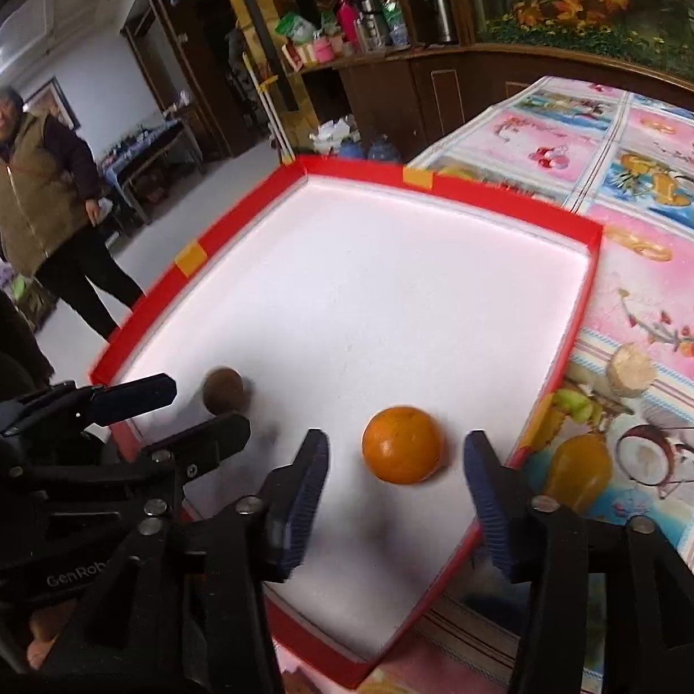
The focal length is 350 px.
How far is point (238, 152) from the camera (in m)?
2.877
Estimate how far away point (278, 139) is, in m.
1.683
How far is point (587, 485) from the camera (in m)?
0.127
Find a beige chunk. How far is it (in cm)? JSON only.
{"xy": [631, 369], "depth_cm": 13.8}
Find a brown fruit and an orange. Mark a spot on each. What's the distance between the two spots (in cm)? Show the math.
Brown fruit: pixel (222, 387), depth ≈ 16.4 cm
Orange: pixel (401, 440), depth ≈ 12.7 cm
Gap in the image plane ≈ 9.2 cm
Depth gap = 16.4 - 12.7 = 3.7 cm
Total distance = √(gap in the image plane² + depth gap²) = √(9.2² + 3.7²) = 9.9 cm
